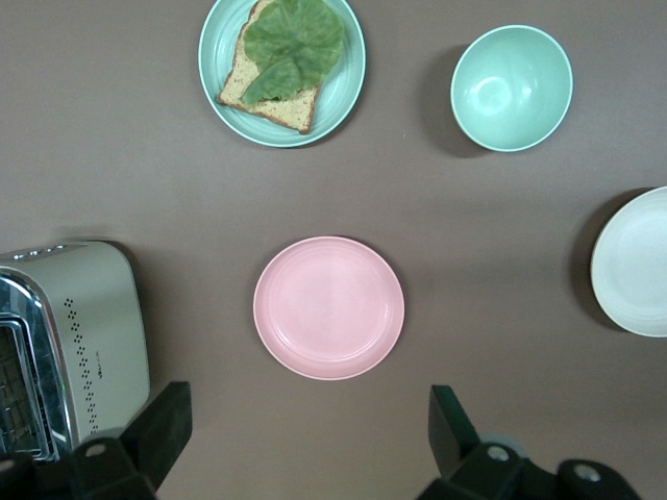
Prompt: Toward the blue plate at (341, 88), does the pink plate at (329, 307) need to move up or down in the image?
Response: Up.

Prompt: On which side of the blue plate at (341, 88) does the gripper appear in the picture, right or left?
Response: Left.

